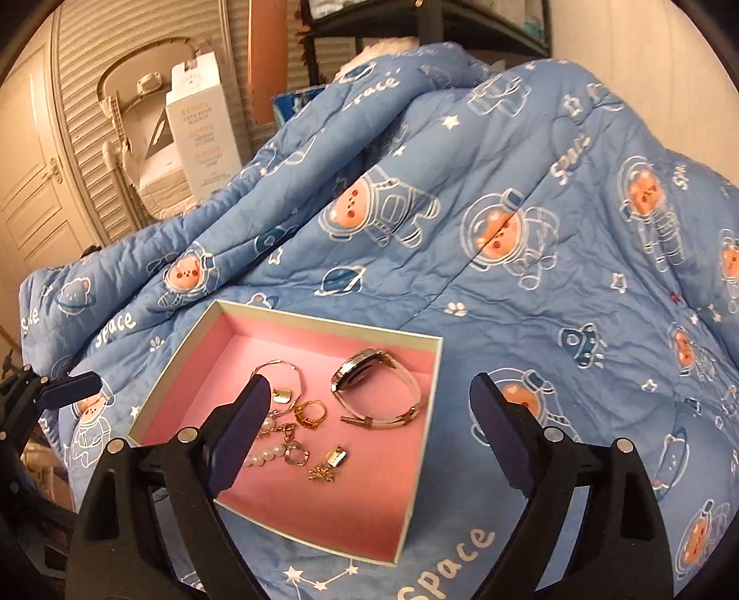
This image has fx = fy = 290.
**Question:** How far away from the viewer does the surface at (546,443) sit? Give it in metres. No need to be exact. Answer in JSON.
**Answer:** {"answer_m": 0.06}

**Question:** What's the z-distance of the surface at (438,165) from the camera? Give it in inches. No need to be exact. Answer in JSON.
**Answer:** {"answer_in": 9}

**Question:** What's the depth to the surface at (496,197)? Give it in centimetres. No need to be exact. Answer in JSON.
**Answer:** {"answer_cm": 23}

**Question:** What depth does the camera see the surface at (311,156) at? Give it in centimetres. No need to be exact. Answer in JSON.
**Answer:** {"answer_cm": 26}

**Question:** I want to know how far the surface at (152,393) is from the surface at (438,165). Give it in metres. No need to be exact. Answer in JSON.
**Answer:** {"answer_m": 0.30}

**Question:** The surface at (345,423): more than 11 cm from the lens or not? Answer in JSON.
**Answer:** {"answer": true}

